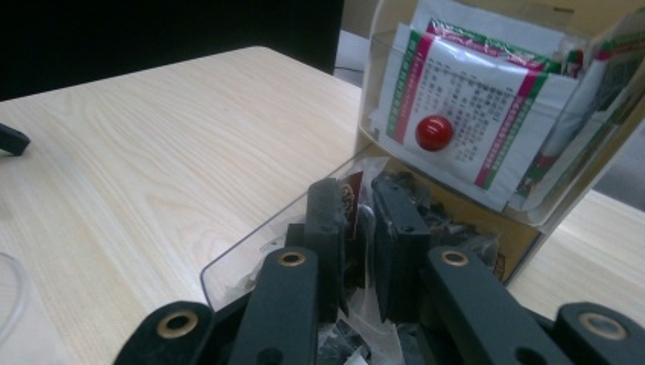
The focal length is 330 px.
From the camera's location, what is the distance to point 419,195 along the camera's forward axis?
220mm

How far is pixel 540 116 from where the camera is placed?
13.7cm

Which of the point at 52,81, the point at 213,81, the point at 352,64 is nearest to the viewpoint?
the point at 213,81

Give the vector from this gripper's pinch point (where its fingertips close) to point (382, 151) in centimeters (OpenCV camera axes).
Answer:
(3.1, -2.7, 10.4)

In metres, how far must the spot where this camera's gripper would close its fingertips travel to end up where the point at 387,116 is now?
0.092

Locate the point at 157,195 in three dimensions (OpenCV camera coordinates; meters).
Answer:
(-0.152, 0.012, 0.304)

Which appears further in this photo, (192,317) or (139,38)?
(139,38)

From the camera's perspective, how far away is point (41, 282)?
231 mm

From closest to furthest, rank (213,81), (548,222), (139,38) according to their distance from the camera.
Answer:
(548,222) → (213,81) → (139,38)

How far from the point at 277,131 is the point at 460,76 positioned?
0.279 m

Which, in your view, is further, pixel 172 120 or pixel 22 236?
pixel 172 120

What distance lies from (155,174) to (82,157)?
0.084m

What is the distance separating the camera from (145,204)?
29.4 centimetres

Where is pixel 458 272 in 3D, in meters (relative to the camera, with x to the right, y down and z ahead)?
(0.027, 0.018, 0.066)

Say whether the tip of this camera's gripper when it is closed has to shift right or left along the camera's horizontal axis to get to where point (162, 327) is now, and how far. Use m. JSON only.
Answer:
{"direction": "left", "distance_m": 0.035}

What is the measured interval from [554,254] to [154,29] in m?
0.933

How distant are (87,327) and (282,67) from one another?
45.6 cm

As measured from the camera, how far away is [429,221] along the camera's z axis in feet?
0.723

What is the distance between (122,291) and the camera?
0.230m

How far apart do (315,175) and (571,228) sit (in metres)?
0.253

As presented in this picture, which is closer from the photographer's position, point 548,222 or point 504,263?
point 548,222

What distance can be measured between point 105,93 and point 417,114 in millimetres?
443

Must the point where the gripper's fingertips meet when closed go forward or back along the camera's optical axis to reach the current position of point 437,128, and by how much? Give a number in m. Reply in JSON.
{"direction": "forward", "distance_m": 0.044}

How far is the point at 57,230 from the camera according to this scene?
265 mm

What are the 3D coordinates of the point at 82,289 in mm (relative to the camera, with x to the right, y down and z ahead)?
(-167, 75, 229)

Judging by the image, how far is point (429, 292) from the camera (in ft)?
0.224

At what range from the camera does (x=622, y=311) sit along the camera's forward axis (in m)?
0.251
